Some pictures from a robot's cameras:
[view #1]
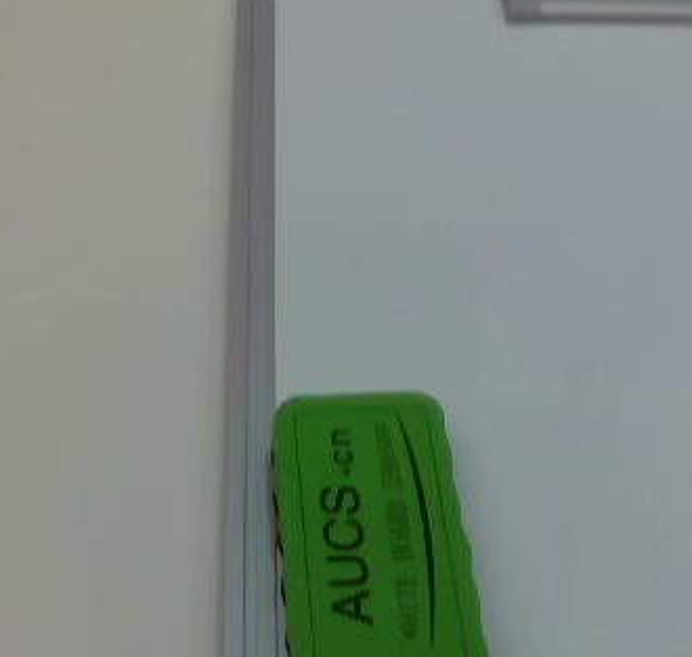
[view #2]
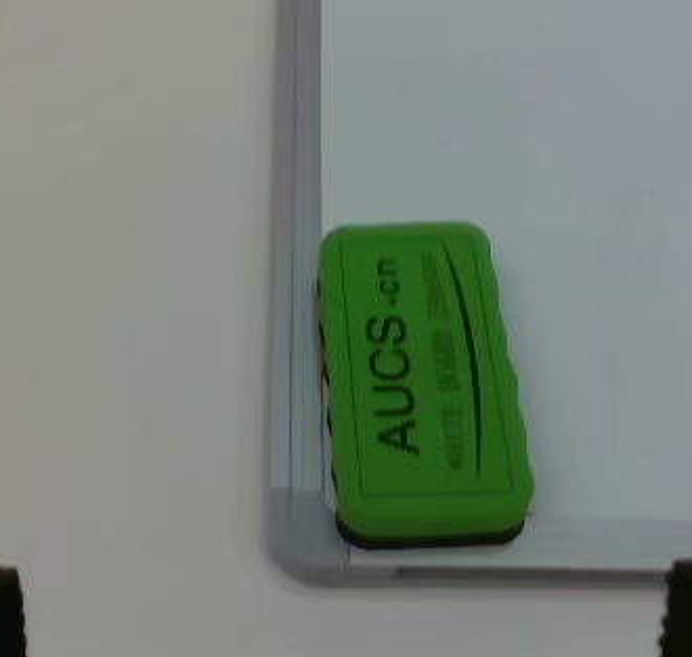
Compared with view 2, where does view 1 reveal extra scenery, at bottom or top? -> top
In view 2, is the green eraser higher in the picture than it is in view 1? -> yes
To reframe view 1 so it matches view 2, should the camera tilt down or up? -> down
